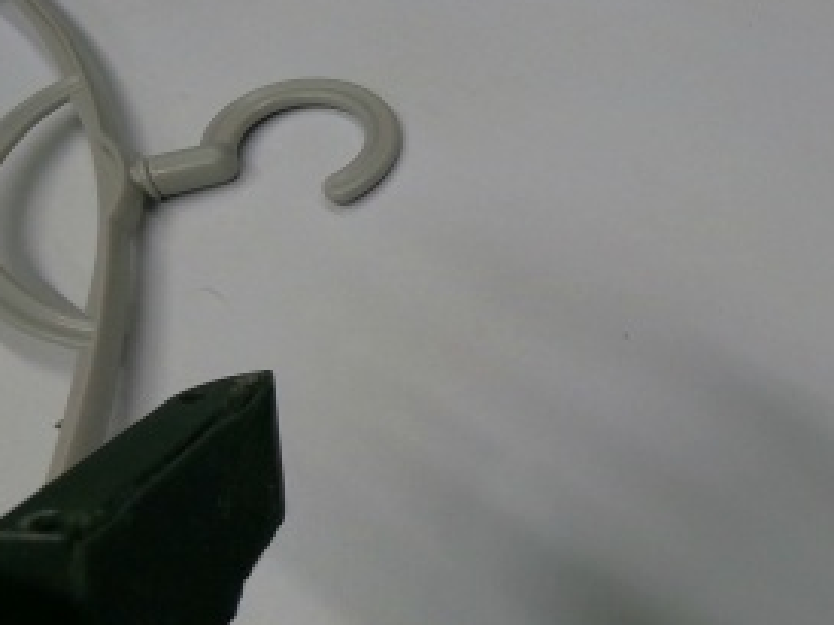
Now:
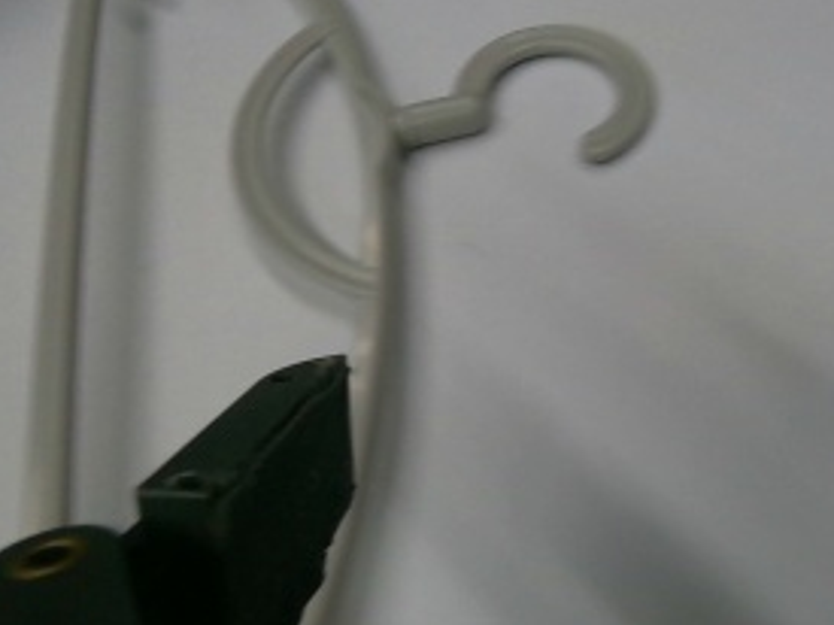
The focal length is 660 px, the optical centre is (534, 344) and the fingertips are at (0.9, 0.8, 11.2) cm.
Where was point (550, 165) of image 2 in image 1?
[298, 209]
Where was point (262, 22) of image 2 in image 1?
[5, 83]
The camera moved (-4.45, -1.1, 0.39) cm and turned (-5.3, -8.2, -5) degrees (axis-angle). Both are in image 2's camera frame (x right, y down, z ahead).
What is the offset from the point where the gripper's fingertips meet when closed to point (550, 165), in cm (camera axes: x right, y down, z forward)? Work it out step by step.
Match in image 1: (298, 209)
Lens distortion: small
Corrected for the turn = (298, 209) rotated by (5.3, 8.2, 5) degrees = (410, 135)
Parallax in x = 410 - 550 = -140 px
Pixels from centre = 410 - 534 = -124 px
Depth = (focal length * move right - pixels from centre * move ahead) / parallax = (660 * (-4.45) - (-124) * 0.39) / (-140) = (-2937 - (-48.36)) / (-140) = -2888.64 / (-140) = 20.6 cm
Right of the camera = (x - centre x) * depth / focal length = (550 - 534) * 20.6 / 660 = 0.5 cm
Down from the camera = (y - centre y) * depth / focal length = (165 - 344) * 20.6 / 660 = -5.6 cm
From the fingertips = (right, down, depth) - fingertips = (0.5, -5.6, 20.6) - (0.9, 0.8, 11.2) = (-0.4, -6.4, 9.4) cm
Between the fingers? no
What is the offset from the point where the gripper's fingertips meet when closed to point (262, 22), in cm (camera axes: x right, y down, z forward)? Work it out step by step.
Match in image 1: (5, 83)
Lens distortion: small
Corrected for the turn = (5, 83) rotated by (5.3, 8.2, 5) degrees = (152, -1)
Parallax in x = 152 - 262 = -110 px
Pixels from centre = 152 - 534 = -382 px
Depth = (focal length * move right - pixels from centre * move ahead) / parallax = (660 * (-4.45) - (-382) * 0.39) / (-110) = (-2937 - (-148.98)) / (-110) = -2788.02 / (-110) = 25.3 cm
Right of the camera ~ -10.6 cm
Down from the camera ~ -12.5 cm
From the fingertips = (right, down, depth) - fingertips = (-10.6, -12.5, 25.3) - (0.9, 0.8, 11.2) = (-11.5, -13.3, 14.1) cm
Between the fingers? no
